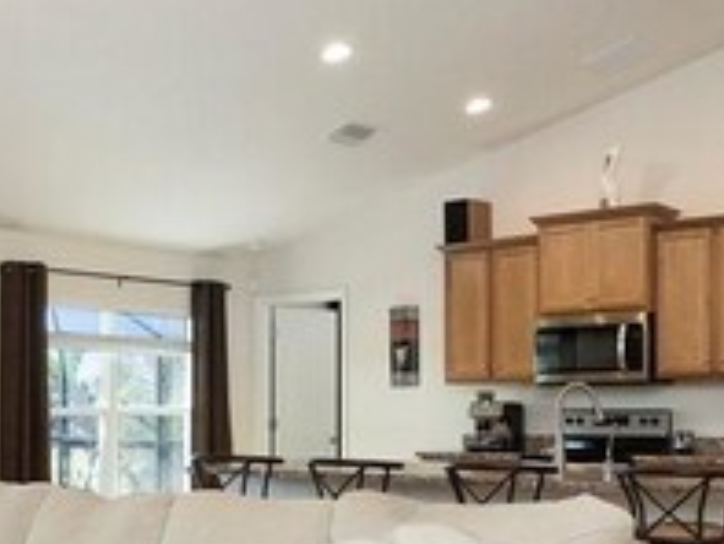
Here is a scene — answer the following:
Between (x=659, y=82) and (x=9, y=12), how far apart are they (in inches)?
163

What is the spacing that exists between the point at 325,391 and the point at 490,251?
1.73m

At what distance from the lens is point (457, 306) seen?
25.7 ft

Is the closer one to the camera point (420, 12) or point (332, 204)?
point (420, 12)

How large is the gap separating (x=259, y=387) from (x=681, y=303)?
11.0ft

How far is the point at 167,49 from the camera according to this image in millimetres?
5416

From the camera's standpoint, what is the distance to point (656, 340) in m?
6.98

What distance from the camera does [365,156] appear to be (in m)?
7.46

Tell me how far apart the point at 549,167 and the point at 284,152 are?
5.96ft

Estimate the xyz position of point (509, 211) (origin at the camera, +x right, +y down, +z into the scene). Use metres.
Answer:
(0.93, -0.37, 7.94)

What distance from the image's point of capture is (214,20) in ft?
17.2

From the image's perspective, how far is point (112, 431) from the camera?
8004 millimetres

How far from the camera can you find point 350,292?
27.9ft

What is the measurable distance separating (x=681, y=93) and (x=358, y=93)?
6.81 feet

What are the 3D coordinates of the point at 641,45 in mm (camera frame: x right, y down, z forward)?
(1472, -1192, 6740)

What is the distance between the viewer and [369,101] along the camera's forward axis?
6595 millimetres

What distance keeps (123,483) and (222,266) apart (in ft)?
6.17

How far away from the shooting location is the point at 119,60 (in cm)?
541

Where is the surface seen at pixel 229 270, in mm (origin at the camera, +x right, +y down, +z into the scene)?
(-1047, 0, 8995)
